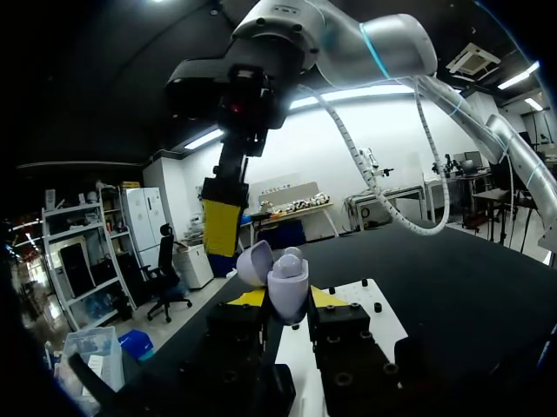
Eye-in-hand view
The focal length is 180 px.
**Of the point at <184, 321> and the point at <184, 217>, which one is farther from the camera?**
point at <184, 217>

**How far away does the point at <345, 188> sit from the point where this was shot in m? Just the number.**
2.98

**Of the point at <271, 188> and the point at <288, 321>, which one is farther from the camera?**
point at <271, 188>

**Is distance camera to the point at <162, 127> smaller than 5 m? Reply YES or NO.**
YES

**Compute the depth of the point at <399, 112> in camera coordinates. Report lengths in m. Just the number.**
2.54

